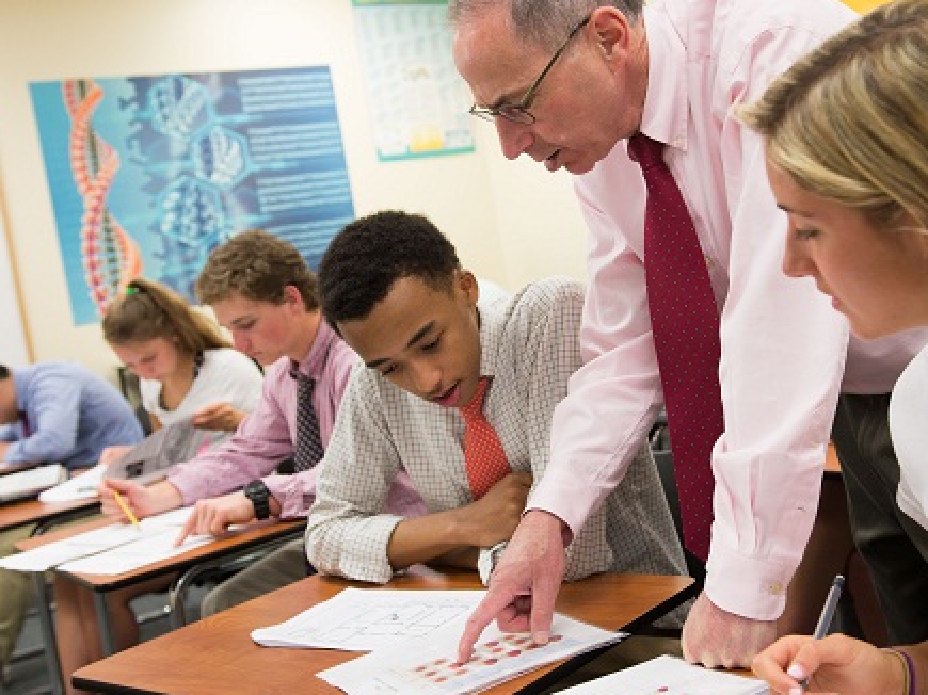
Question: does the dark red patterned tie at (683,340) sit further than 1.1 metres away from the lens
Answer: yes

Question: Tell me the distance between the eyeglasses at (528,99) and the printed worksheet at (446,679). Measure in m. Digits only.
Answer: 0.53

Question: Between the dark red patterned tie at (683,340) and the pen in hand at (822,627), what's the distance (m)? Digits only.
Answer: 0.44

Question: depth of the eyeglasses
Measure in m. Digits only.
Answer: 1.60

